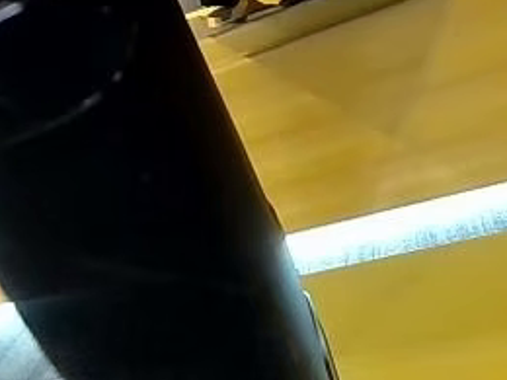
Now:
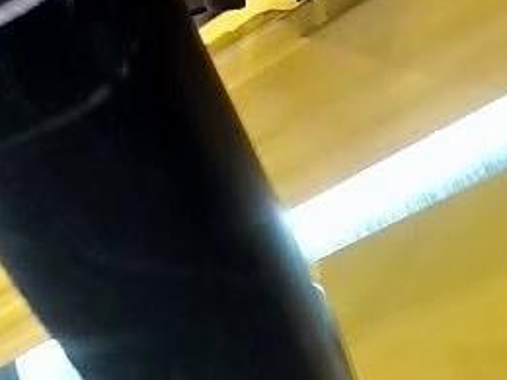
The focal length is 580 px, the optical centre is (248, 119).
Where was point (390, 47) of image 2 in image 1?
[453, 78]
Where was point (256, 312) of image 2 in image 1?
on the gripper
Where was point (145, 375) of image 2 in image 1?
on the gripper
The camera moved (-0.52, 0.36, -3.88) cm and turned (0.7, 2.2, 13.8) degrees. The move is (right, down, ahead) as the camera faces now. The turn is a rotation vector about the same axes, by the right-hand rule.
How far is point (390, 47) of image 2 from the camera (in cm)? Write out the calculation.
Same point in image 1: (453, 78)
Lens distortion: small
With the camera's turn undone = (453, 78) rotated by (-0.7, -2.2, -13.8) degrees = (414, 41)
Disparity in x = 414 − 390 = 24 px
Pixels from centre = 414 − 248 = 166 px
Depth = (focal length × move right − pixels from centre × move ahead) / disparity = (580 × (-0.52) − 166 × (-3.88)) / 24 = (-301.6 − (-644.08)) / 24 = 342.48 / 24 = 14.3 cm
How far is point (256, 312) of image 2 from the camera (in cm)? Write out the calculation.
Same point in image 1: it moves with the camera, so can't triangulate
Depth ≈ 7.0 cm
